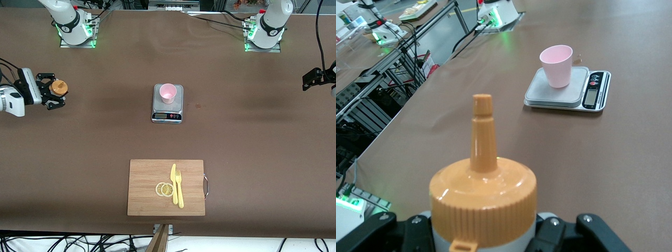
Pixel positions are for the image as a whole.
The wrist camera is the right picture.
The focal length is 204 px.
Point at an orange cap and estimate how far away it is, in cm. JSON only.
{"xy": [483, 189], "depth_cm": 8.5}
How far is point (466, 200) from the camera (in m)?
0.080
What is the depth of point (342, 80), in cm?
124.6
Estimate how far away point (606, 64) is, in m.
0.583
